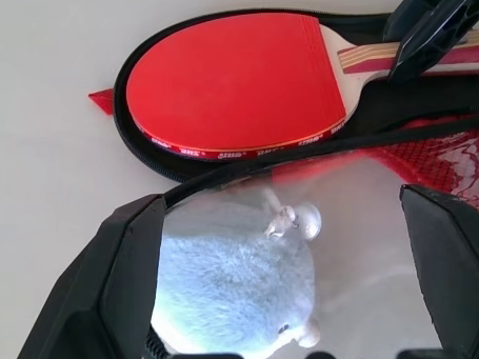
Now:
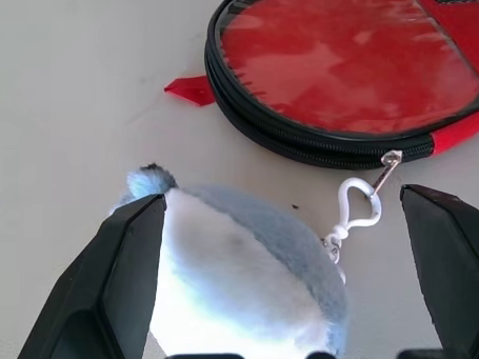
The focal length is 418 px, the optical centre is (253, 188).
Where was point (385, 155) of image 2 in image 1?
moved
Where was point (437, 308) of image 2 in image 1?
on the gripper
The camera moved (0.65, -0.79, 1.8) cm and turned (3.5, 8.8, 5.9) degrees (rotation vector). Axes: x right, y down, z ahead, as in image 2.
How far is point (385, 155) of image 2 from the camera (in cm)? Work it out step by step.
In image 1: it moved, so can't triangulate
Estimated depth ~ 22.5 cm
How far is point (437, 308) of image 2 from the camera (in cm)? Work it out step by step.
In image 1: it moves with the camera, so can't triangulate
Estimated depth ~ 9.8 cm
